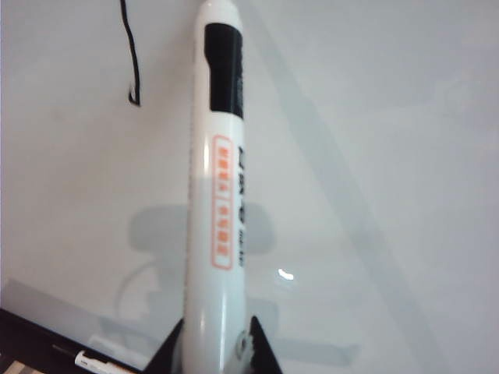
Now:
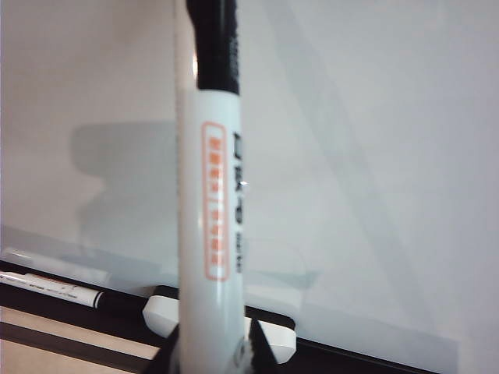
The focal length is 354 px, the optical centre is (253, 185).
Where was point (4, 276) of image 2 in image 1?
[88, 363]
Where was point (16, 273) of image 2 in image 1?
[99, 360]
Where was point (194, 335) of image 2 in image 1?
moved
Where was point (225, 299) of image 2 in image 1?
moved
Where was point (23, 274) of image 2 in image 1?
[105, 363]
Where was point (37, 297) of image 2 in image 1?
out of view
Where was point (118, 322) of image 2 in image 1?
out of view
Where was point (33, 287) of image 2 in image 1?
out of view
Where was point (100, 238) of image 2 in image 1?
hidden
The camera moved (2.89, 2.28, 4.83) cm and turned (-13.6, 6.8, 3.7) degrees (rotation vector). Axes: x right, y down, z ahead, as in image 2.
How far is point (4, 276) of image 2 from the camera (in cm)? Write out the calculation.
Same point in image 1: (88, 363)
Lens distortion: small
Without the rotation = (88, 363) rotated by (13.6, -6.8, -3.7) degrees = (61, 285)
Disparity in x = 61 − 4 = 57 px
Pixels from centre = 61 − 253 = -192 px
Depth = (focal length × move right − pixels from centre × move ahead) ÷ disparity = (354 × 2.89 − (-192) × 4.83) ÷ 57 = (1023.06 − (-927.36)) ÷ 57 = 1950.42 ÷ 57 = 34.2 cm
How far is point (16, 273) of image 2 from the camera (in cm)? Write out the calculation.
Same point in image 1: (99, 360)
Lens distortion: small
Without the rotation = (99, 360) rotated by (13.6, -6.8, -3.7) degrees = (71, 282)
Disparity in x = 71 − 16 = 55 px
Pixels from centre = 71 − 253 = -182 px
Depth = (focal length × move right − pixels from centre × move ahead) ÷ disparity = (354 × 2.89 − (-182) × 4.83) ÷ 55 = (1023.06 − (-879.06)) ÷ 55 = 1902.12 ÷ 55 = 34.6 cm
